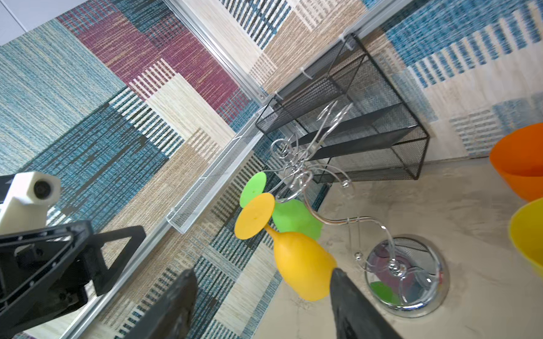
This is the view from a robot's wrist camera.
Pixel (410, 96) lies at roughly 0.496 meters from the camera.
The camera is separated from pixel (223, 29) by 0.631 meters.
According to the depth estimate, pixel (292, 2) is 0.465 meters from the camera.
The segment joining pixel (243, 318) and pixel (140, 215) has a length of 0.446 meters.
